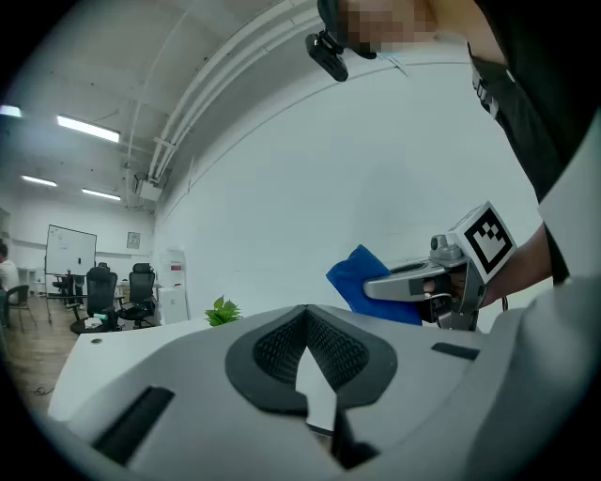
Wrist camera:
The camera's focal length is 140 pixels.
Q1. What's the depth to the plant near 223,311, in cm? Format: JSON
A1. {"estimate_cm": 51.3}

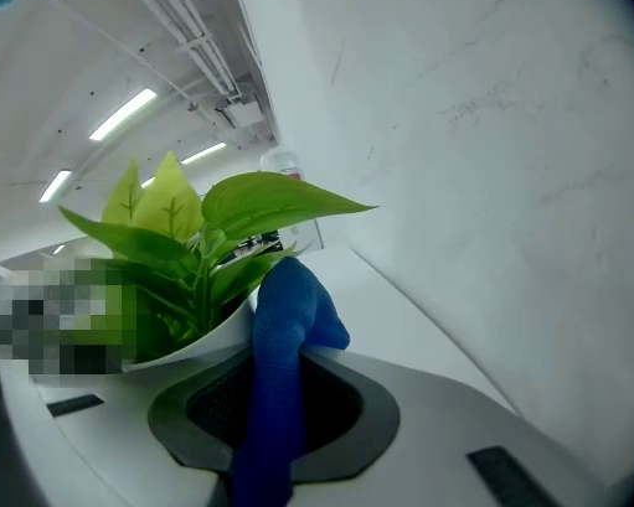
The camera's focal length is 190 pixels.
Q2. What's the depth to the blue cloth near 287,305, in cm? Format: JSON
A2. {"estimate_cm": 9.2}

